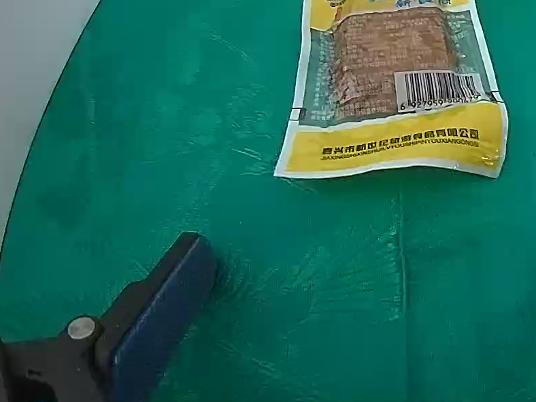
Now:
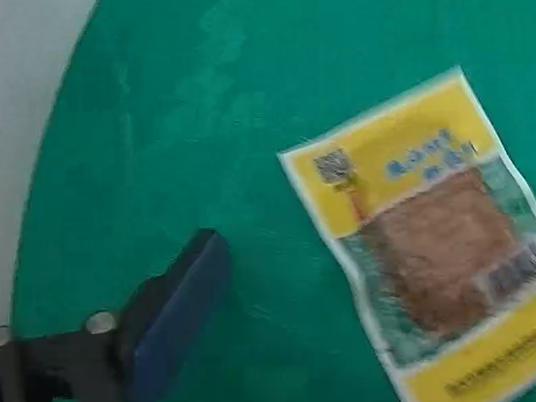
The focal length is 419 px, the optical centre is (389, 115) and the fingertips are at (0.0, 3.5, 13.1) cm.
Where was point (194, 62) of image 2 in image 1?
[166, 88]
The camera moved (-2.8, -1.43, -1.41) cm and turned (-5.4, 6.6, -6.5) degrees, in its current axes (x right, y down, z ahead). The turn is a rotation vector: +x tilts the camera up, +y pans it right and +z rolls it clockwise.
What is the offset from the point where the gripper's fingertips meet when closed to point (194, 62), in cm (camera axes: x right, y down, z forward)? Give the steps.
Match in image 1: (166, 88)
Lens distortion: too large to triangulate
Depth ≈ 14.9 cm
Right of the camera ≈ -7.6 cm
Down from the camera ≈ -2.0 cm
Offset = (right, down, depth) - fingertips = (-7.6, -2.0, 14.9) - (0.0, 3.5, 13.1) = (-7.6, -5.5, 1.8) cm
Between the fingers? no
